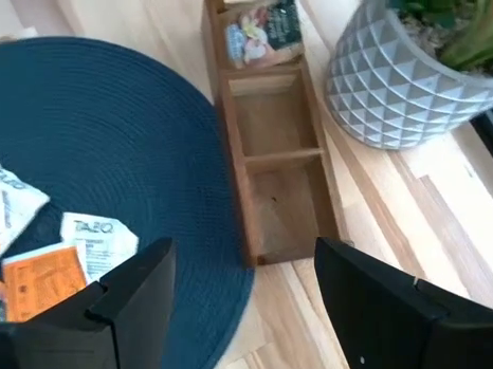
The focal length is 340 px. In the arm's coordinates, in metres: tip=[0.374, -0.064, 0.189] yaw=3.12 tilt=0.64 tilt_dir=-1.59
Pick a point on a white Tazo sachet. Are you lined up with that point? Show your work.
White Tazo sachet: pixel (105, 239)
Spot straight below the gripper: (232, 273)
Gap right in the image ≈ -0.107 m
Gap up in the image ≈ 0.028 m
Image right, in the arm's axes = (cos(yaw), sin(yaw)) = (cos(3.12), sin(3.12)) = (-1.000, 0.022)
Image up, in the arm's axes = (-sin(yaw), cos(yaw)) = (-0.022, -1.000)
Move = gap right · image right + gap up · image up = -0.107 · (-1.000, 0.022) + 0.028 · (-0.022, -1.000) = (0.106, -0.030) m
Goal = tip + move = (0.374, -0.064) + (0.106, -0.030) = (0.480, -0.094) m
Distance to move = √(0.106² + (-0.030)²) = 0.110 m
Lined up (within 0.02 m)? 0.110 ≥ 0.02, so no
